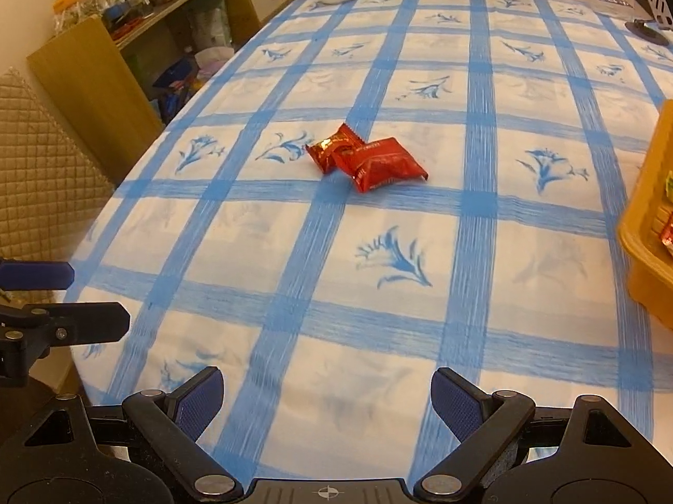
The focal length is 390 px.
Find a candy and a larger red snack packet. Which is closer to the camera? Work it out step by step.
Candy: pixel (315, 150), depth ≈ 32.9 cm
Larger red snack packet: pixel (375, 164), depth ≈ 28.4 cm
Compare the depths: 28.4 < 32.9
Closer to the camera: larger red snack packet
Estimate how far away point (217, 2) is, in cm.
105.0
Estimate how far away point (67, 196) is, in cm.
84.7
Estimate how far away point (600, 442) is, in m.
0.07
